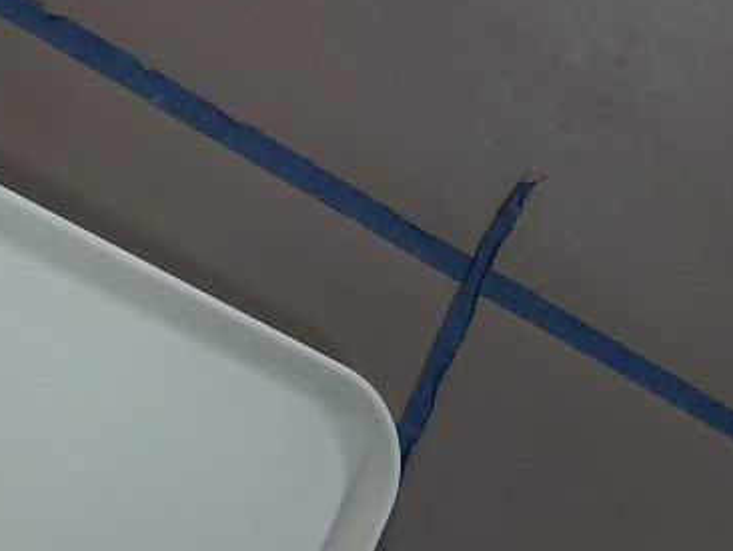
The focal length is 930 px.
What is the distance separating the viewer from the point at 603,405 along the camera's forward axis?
0.353 m

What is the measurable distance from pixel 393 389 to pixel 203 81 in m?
0.119

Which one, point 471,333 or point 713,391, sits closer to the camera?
point 471,333

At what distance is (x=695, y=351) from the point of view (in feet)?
1.215

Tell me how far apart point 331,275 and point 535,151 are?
0.293ft

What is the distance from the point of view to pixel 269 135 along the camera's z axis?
294 mm

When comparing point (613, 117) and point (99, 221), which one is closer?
point (99, 221)

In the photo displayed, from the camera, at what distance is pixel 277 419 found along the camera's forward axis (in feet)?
0.970

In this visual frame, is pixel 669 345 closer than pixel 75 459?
No

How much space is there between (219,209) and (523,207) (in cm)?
11.1

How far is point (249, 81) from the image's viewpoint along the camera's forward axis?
0.952ft

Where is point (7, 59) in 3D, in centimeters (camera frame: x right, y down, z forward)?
(-10.4, -6.3, 25.8)

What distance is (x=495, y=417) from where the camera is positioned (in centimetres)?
33.4

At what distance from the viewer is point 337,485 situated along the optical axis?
12.01 inches

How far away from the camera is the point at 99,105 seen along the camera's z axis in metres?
0.270

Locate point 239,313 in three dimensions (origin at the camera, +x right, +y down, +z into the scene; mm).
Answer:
(-39, 12, 283)

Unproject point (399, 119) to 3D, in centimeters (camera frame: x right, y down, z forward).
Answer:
(1.1, -5.3, 31.3)

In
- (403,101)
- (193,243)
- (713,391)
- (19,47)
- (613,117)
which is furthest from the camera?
(713,391)

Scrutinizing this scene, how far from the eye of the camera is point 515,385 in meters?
0.337

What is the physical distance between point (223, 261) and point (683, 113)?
0.189 meters

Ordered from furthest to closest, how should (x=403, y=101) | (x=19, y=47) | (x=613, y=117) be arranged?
(x=613, y=117) > (x=403, y=101) > (x=19, y=47)

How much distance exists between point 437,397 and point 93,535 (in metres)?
0.121
